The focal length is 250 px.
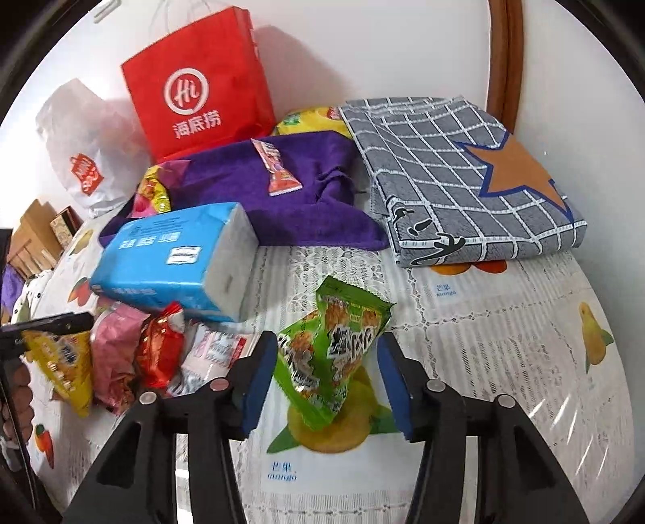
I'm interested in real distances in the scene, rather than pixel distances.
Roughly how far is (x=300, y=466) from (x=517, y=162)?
0.391 meters

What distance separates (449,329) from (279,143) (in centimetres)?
33.3

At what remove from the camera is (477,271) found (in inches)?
7.28

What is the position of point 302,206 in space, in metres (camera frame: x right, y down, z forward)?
(-0.020, -0.056, 0.201)

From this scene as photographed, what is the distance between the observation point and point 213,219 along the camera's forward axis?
170 mm

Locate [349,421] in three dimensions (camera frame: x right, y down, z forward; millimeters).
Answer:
(13, 86, 128)

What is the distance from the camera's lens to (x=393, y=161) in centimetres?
22.2

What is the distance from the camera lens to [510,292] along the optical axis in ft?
0.549

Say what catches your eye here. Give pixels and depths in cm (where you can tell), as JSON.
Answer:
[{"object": "red foil packet", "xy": [161, 347], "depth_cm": 13.8}, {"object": "blue plastic tissue pack", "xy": [161, 258], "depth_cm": 15.1}, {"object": "crinkled green foil snack bag", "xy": [329, 355], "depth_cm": 12.1}, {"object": "yellow packet", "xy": [65, 367]}]

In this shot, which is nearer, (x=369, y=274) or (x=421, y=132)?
(x=369, y=274)

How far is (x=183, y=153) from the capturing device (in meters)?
0.352

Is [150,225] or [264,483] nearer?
[264,483]

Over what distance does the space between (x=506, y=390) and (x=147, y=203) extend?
43.6 cm

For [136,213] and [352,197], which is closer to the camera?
[352,197]

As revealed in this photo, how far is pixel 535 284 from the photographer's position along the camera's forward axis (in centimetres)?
16.9

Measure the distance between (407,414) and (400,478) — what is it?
0.077 m

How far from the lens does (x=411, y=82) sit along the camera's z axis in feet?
1.161

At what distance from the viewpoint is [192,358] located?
14.2 cm
